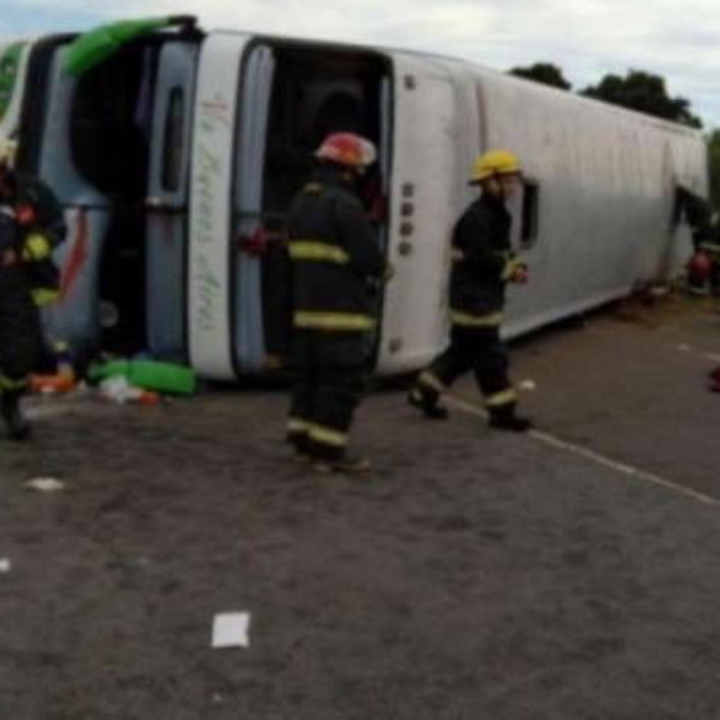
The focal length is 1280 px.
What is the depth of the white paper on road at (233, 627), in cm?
429.3
